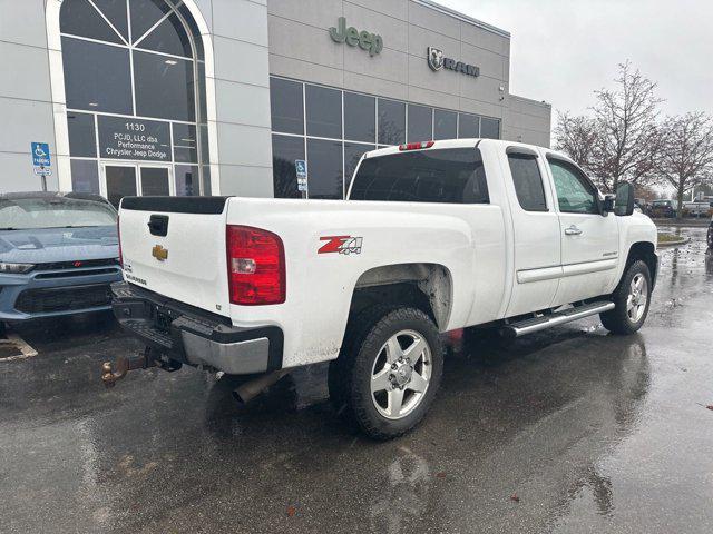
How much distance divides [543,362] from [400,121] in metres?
18.2

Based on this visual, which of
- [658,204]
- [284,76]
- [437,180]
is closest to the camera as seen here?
[437,180]

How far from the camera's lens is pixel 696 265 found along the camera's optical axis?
1282 cm

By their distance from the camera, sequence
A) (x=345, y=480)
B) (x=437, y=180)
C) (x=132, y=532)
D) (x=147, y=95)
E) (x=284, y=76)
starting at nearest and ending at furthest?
(x=132, y=532) < (x=345, y=480) < (x=437, y=180) < (x=147, y=95) < (x=284, y=76)

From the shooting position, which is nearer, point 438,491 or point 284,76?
point 438,491

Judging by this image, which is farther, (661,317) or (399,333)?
(661,317)

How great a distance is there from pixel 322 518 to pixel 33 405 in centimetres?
273

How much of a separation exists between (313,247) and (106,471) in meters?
1.84

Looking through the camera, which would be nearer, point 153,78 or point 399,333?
point 399,333

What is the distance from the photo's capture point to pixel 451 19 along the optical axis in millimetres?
23125

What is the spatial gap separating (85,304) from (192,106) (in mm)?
11584

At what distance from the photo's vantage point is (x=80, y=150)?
13453 mm

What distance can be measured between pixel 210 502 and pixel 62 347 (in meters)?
3.63

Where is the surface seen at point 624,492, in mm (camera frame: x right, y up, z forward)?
(1483, -1249, 2789)

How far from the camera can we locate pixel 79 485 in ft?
9.34

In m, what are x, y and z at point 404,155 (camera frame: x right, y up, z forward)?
(0.45, 1.04, 4.70)

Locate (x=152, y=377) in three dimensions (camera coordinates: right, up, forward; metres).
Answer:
(-1.83, -0.99, 4.52)

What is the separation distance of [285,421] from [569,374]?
8.87 feet

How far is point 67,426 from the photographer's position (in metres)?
3.58

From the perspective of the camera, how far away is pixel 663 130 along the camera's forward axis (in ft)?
61.6

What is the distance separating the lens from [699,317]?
6.97 metres

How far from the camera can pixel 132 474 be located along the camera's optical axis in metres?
2.97

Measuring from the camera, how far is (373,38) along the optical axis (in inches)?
792
